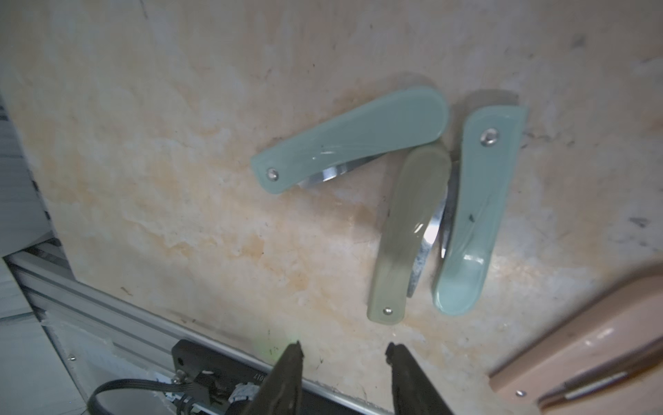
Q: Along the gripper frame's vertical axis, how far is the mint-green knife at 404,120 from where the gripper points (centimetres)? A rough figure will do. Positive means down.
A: -8
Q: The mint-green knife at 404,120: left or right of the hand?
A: right
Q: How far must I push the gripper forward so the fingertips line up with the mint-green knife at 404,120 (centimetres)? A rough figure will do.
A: 4
